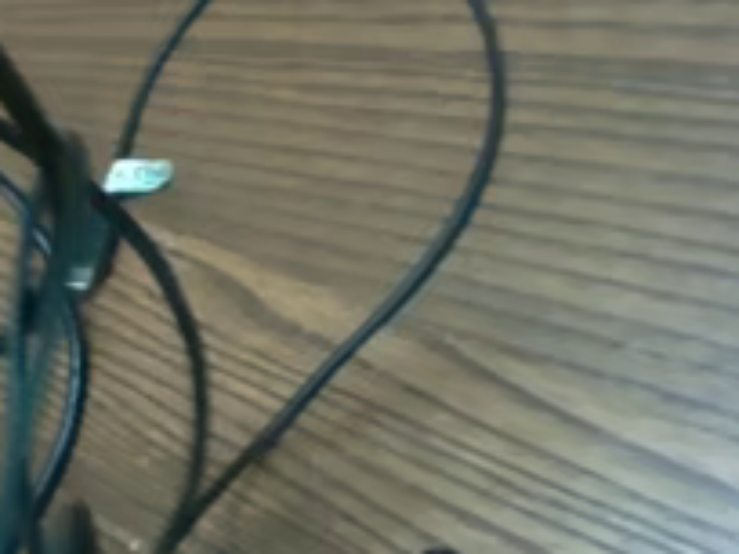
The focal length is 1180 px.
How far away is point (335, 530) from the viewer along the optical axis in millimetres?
302

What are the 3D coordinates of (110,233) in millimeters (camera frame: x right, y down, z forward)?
(-81, -13, 360)

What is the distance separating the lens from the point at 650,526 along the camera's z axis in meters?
0.277

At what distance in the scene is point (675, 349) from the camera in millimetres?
289

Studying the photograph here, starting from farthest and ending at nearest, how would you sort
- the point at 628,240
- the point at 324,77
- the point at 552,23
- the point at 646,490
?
1. the point at 324,77
2. the point at 552,23
3. the point at 628,240
4. the point at 646,490

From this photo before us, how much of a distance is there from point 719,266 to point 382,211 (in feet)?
0.282

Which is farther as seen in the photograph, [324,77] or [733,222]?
[324,77]

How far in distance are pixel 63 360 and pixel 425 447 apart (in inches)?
4.63

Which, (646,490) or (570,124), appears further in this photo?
(570,124)

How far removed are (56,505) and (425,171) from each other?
14.1 centimetres

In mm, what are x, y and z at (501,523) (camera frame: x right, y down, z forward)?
(29, 56, 288)

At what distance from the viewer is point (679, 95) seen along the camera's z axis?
31.0 centimetres

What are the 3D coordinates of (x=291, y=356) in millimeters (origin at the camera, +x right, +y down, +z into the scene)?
(-22, 21, 323)

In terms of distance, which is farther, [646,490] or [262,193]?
[262,193]

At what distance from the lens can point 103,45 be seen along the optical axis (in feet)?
1.286

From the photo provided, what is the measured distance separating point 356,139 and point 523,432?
0.097 metres

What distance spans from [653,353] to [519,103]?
0.077 meters

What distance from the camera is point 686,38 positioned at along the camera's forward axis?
315mm

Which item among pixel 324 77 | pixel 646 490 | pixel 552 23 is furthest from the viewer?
pixel 324 77

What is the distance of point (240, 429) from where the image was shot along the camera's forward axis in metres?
0.321

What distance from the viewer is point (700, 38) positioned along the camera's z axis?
313 millimetres

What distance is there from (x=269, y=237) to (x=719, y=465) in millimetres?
131

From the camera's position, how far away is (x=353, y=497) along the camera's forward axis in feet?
0.995
